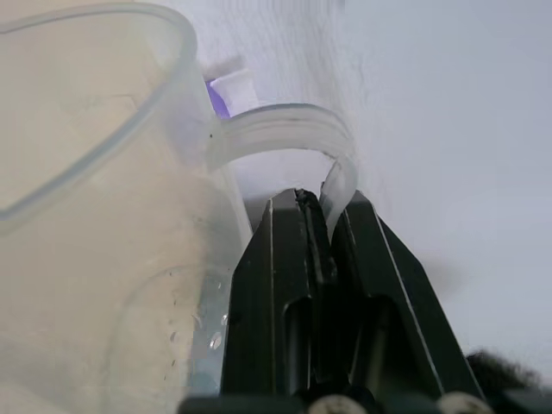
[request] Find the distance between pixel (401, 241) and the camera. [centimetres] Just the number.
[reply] 7
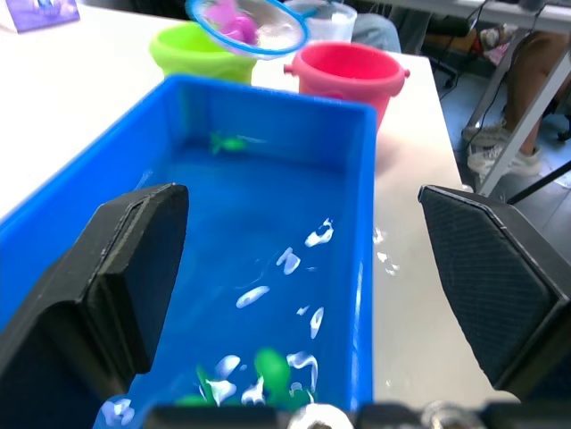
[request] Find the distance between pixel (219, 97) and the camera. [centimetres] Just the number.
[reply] 31
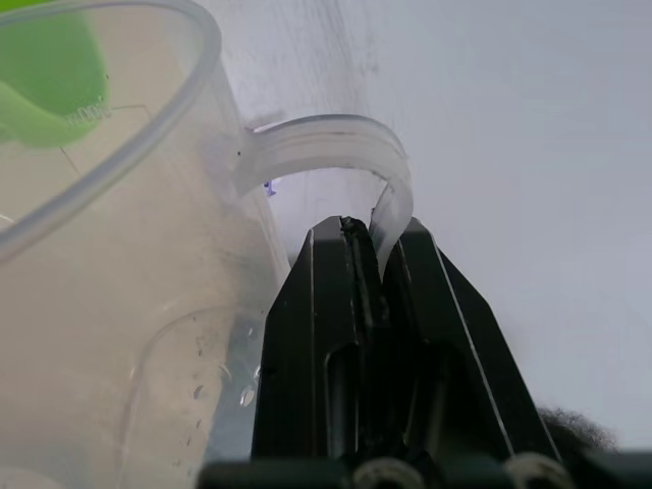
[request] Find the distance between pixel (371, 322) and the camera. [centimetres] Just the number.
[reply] 6
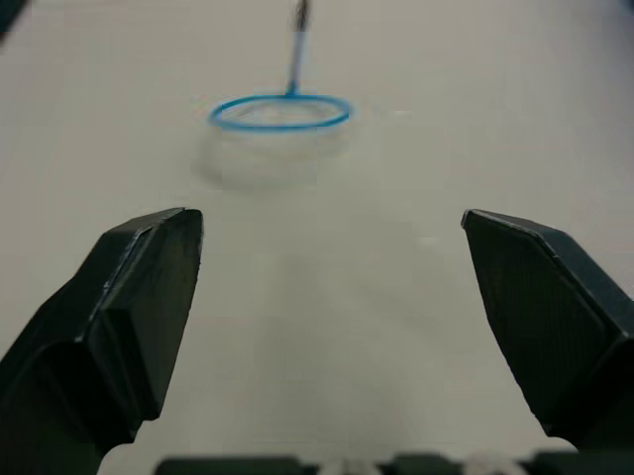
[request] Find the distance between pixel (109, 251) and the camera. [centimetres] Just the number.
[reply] 7
